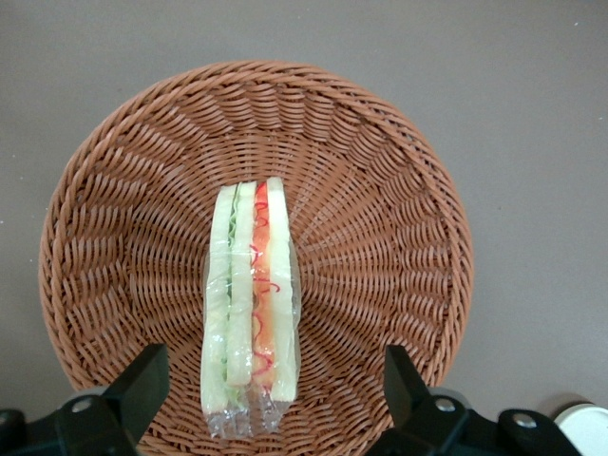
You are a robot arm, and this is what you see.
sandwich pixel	<250, 310>
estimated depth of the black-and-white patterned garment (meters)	Not in this picture.
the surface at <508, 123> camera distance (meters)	0.30
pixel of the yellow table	Not in view.
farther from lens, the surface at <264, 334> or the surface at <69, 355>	surface at <69, 355>
